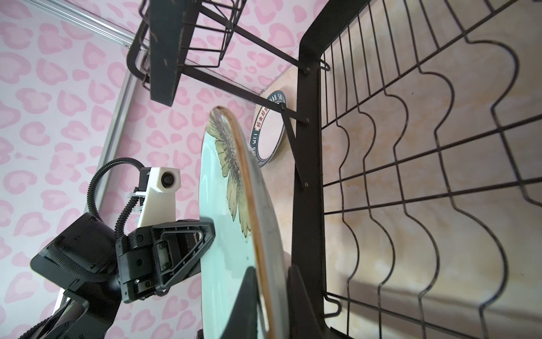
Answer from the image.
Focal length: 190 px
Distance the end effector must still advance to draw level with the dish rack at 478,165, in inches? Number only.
2.9

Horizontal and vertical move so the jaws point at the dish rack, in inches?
6.7 to the right and 0.9 up

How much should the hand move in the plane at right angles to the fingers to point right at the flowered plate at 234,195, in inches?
1.0 to the left and 0.1 up

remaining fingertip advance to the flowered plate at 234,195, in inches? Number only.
2.5

